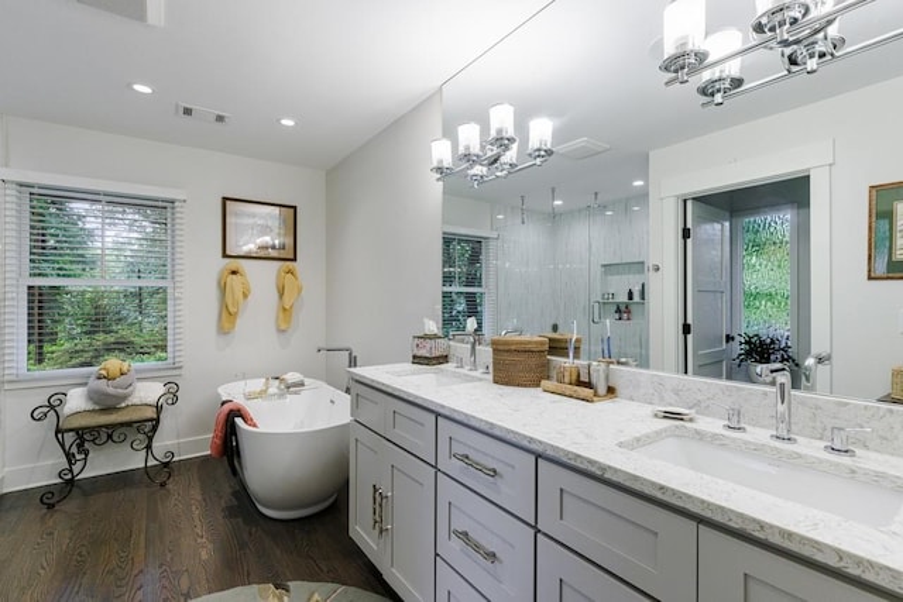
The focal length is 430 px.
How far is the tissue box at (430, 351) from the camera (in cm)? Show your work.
Edges: (411, 349), (449, 349)
Actual span: about 22.0 cm
Span in pixels = 449 - 411 = 38 px
Distance from the camera = focal length * actual span / span in pixels = 430 * 22.0 / 38 = 248.9 cm
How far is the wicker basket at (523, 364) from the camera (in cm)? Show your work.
Edges: (491, 361), (548, 361)
Actual span: about 24.6 cm
Span in pixels = 548 - 491 = 57 px
Distance from the camera = focal length * actual span / span in pixels = 430 * 24.6 / 57 = 185.6 cm
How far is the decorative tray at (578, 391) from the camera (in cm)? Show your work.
Edges: (540, 388), (616, 396)
Actual span: about 28.4 cm
Span in pixels = sqrt((616 - 540)^2 + (396 - 388)^2) = 76 px
Distance from the camera = focal length * actual span / span in pixels = 430 * 28.4 / 76 = 160.7 cm
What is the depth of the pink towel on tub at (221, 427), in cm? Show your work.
Edges: (209, 452), (252, 415)
Actual span: about 34.9 cm
Span in pixels = sqrt((252 - 209)^2 + (452 - 415)^2) = 57 px
Distance from the camera = focal length * actual span / span in pixels = 430 * 34.9 / 57 = 263.3 cm
